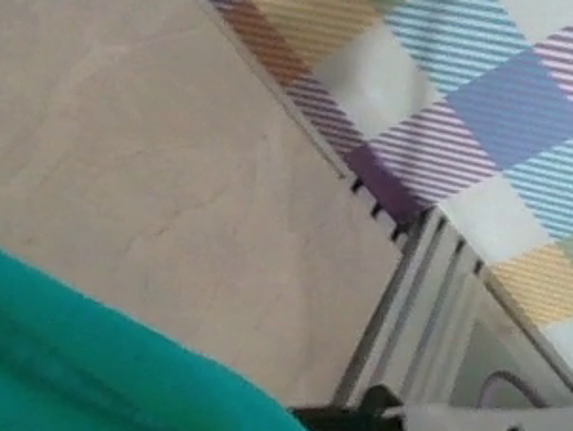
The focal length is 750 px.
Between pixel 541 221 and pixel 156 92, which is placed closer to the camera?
pixel 156 92

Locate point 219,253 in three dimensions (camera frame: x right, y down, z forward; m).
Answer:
(-0.047, 0.026, 0.515)

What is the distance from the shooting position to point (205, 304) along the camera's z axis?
49.1 centimetres

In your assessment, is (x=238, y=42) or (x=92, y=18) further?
(x=238, y=42)

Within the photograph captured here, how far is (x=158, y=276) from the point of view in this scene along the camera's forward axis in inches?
18.64

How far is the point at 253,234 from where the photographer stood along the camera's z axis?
544mm

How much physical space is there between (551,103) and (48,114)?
39.8 cm

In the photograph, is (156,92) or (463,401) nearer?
(156,92)

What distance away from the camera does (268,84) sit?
24.47 inches

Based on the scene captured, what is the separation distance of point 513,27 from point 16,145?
15.19 inches

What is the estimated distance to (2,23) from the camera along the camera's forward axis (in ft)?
1.511

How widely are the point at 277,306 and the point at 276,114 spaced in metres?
0.165

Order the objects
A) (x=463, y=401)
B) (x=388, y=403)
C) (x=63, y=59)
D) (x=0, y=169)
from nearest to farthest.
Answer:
(x=0, y=169) < (x=63, y=59) < (x=388, y=403) < (x=463, y=401)

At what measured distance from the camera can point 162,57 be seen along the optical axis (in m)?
0.545

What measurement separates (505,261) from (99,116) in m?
0.429

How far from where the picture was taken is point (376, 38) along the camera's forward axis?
0.642 m

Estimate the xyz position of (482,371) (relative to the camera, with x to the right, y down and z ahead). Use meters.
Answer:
(0.178, 0.141, 0.678)

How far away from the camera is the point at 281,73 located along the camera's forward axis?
69.5cm

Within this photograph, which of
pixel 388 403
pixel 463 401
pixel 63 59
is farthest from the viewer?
pixel 463 401

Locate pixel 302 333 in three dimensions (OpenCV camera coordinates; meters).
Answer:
(0.012, 0.085, 0.541)

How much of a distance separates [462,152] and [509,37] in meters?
0.119

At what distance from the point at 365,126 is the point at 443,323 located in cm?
19.4

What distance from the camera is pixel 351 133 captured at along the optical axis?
0.710m
